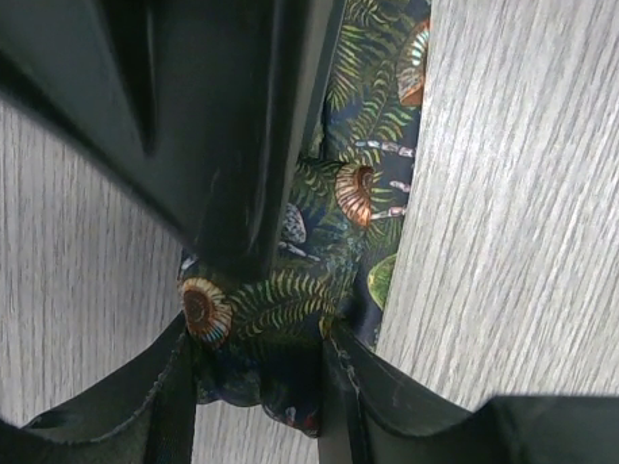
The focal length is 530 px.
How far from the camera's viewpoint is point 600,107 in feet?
0.47

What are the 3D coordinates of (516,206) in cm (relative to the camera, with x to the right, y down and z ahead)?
(5.7, -0.7, 14.9)

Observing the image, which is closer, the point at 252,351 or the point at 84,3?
the point at 84,3

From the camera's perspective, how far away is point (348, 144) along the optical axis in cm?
12.4

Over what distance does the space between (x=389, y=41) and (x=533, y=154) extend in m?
0.05

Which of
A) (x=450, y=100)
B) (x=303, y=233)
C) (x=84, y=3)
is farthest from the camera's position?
(x=450, y=100)

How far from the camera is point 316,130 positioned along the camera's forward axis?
12.0 cm

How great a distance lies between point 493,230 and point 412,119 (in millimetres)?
44

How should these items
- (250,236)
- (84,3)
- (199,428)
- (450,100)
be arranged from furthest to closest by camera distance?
(199,428)
(450,100)
(250,236)
(84,3)

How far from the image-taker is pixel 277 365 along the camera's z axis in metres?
0.12

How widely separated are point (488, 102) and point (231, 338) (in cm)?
8.9

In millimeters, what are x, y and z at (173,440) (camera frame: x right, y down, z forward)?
(-23, 35, 87)

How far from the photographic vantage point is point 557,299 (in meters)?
0.16

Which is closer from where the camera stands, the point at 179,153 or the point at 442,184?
the point at 179,153

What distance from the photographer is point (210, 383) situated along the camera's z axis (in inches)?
4.96

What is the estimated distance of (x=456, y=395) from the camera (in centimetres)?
16.6

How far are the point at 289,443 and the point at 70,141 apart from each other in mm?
124

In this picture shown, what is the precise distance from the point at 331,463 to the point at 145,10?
81mm

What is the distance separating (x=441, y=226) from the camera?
15.0 centimetres

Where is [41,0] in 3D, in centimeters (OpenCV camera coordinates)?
(-3.3, -2.9, 6.4)

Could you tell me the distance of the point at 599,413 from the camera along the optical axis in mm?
35

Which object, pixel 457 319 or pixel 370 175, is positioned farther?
pixel 457 319
